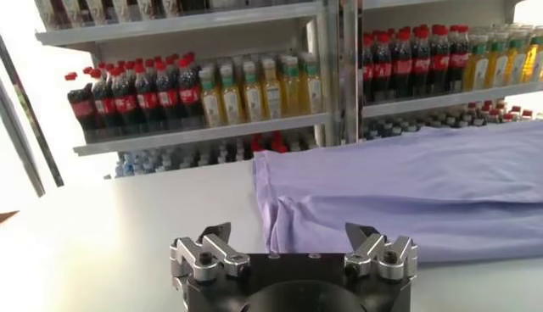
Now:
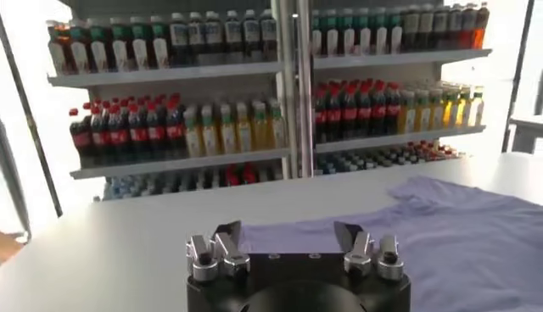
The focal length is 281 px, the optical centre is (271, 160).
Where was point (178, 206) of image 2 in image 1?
[194, 188]
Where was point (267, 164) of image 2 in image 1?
[298, 133]
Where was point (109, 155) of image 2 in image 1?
[116, 127]
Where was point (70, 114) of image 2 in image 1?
[67, 78]
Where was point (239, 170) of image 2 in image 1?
[267, 141]
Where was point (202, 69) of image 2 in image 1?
[219, 16]
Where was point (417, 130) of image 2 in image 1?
[489, 86]
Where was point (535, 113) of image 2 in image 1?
out of view
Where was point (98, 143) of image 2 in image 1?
[102, 113]
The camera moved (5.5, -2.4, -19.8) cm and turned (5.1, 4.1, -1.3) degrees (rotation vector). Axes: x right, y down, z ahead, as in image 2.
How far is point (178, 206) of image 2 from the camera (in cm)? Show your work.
Match in image 1: (194, 188)
Lens distortion: small
Corrected for the turn = (194, 188) rotated by (-5.1, -4.1, 1.3) degrees = (170, 212)
Disparity in x = 170 - 178 = -8 px, too small to triangulate
Depth by eye ≈ 59.3 cm
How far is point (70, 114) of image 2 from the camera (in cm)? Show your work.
Match in image 1: (67, 78)
Lens distortion: small
Corrected for the turn = (67, 78) rotated by (-5.1, -4.1, 1.3) degrees = (42, 96)
Disparity in x = 42 - 70 = -28 px
Pixels from centre = 42 - 271 = -229 px
Depth = (focal length * move right - pixels from centre * move ahead) / disparity = (281 * 5.5 - (-229) * (-19.8)) / (-28) = (1545.5 - 4534.2) / (-28) = -2988.7 / (-28) = 106.7 cm
